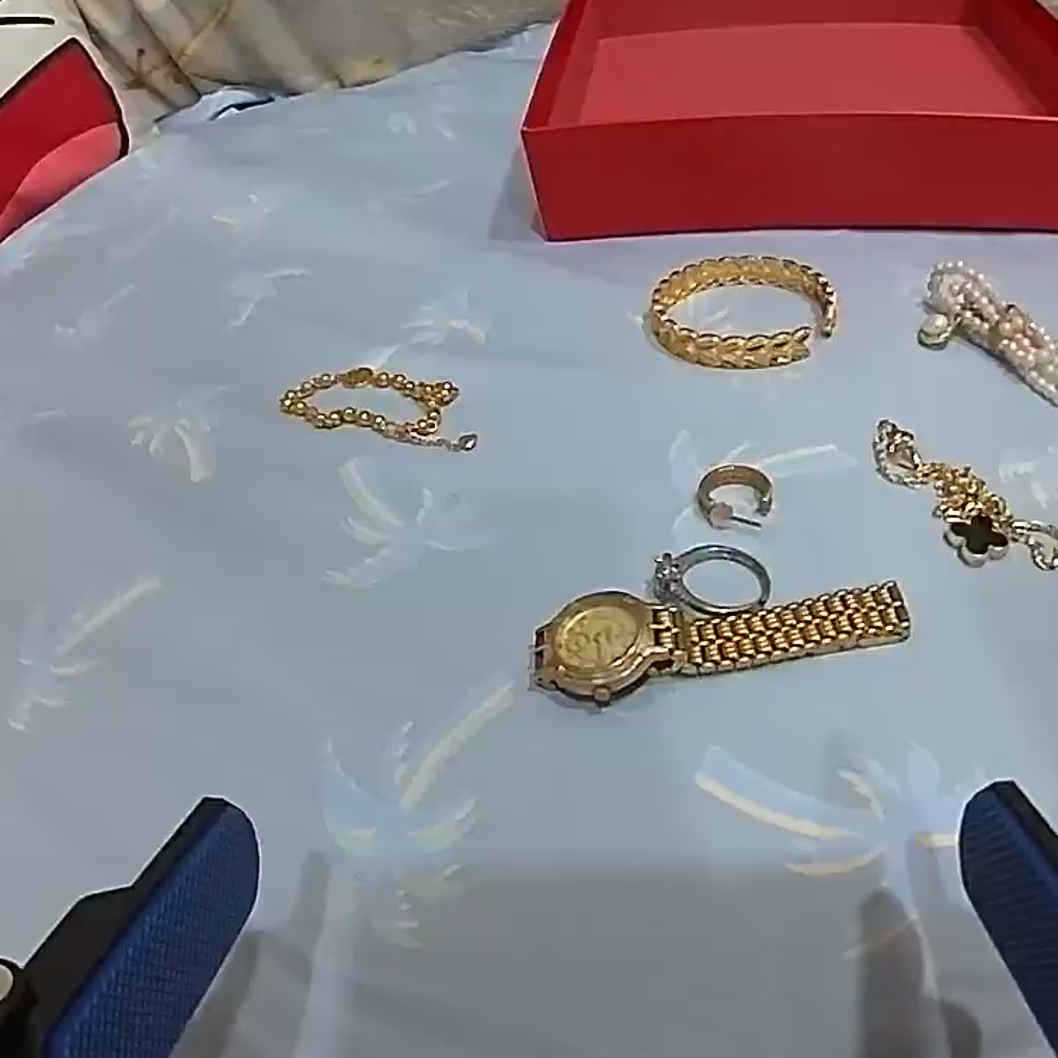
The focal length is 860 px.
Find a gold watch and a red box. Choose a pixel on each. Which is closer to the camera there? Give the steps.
Gold watch: pixel (604, 641), depth ≈ 16.4 cm
Red box: pixel (783, 84), depth ≈ 38.3 cm
Comparison: 16.4 < 38.3
Closer to the camera: gold watch
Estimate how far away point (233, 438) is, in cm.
24.1
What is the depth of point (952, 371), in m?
0.232
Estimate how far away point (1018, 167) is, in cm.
26.4
